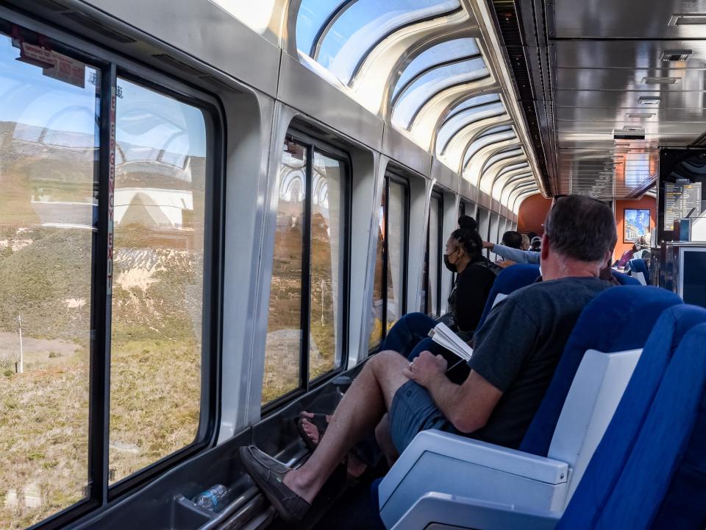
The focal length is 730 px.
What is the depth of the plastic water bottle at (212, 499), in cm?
337.5
